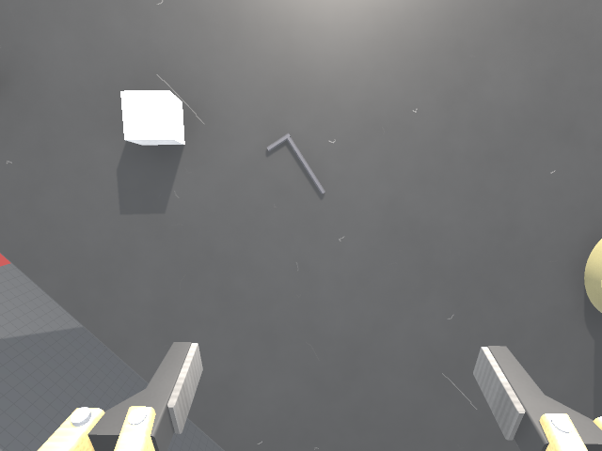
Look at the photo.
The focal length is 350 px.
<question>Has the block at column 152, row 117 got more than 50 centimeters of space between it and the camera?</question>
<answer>no</answer>
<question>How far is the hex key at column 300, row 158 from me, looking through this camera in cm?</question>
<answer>approx. 28.5 centimeters</answer>
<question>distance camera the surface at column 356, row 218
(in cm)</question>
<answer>approx. 29.8 centimeters</answer>
